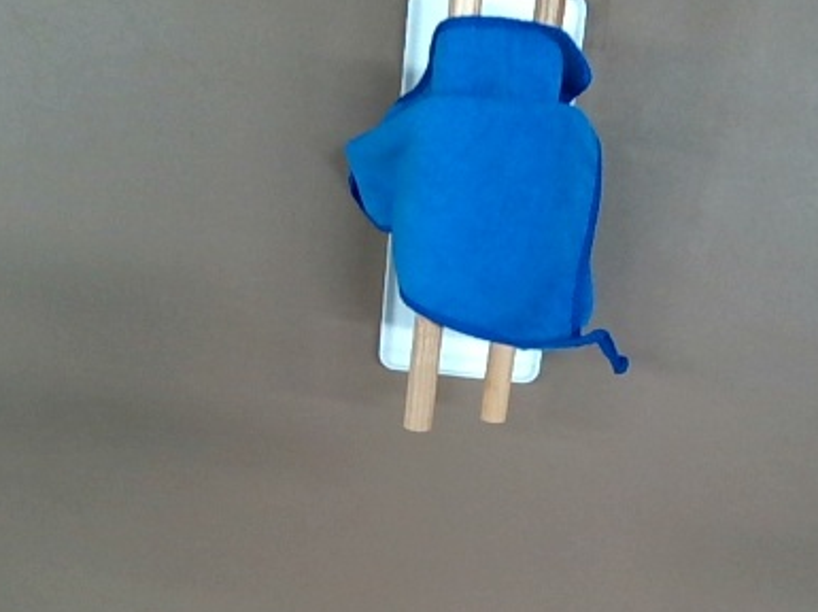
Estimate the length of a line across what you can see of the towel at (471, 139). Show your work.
Physical size ≈ 14.9 cm
Endpoints: (456, 17), (497, 340)
Size in pixels = √((497 - 456)² + (340 - 17)²) = 326 px
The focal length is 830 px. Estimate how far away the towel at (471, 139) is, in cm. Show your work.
Distance from the camera = focal length × physical size / size in pixels = 830 × 14.9 / 326 = 37.9 cm
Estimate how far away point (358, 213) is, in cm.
51.9
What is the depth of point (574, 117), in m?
0.405
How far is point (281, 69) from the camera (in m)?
0.495
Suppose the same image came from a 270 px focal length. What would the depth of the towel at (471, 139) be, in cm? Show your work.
Distance from the camera = focal length × physical size / size in pixels = 270 × 14.9 / 326 = 12.3 cm
